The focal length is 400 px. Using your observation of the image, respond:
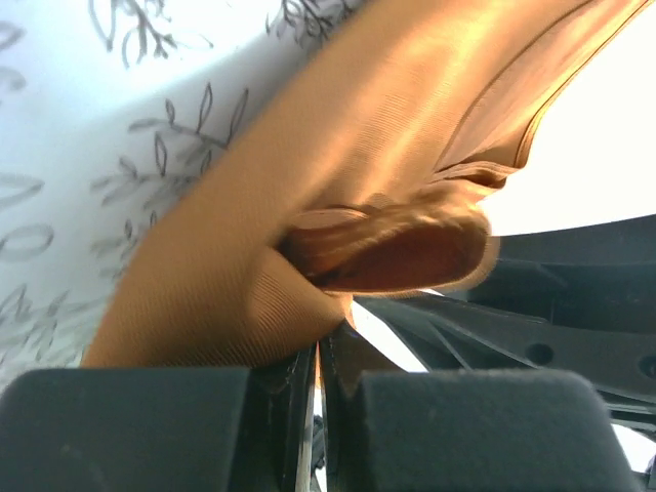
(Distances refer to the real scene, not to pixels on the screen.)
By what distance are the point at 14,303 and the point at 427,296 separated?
14.4cm

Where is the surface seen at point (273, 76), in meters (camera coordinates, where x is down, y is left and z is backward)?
(-0.027, 0.007, -0.063)

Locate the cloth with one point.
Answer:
(246, 246)

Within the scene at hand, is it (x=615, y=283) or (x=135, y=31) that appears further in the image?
(x=615, y=283)

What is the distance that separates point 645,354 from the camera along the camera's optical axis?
0.429ft

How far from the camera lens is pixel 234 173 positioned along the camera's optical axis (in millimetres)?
68

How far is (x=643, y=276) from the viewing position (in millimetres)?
150

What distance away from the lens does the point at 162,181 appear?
64 mm

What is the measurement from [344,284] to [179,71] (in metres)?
0.06

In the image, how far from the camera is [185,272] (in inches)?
2.64

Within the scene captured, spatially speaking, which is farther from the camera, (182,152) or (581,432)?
(182,152)

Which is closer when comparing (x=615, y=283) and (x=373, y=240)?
(x=373, y=240)

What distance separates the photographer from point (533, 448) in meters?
0.03

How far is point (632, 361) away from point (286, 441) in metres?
0.13

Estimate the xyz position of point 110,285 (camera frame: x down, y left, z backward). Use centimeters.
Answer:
(0.7, 4.0, -7.6)

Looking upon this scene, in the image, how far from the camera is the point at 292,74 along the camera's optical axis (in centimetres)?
6.6

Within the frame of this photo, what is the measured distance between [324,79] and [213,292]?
41mm

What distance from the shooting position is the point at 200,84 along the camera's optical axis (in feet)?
0.18
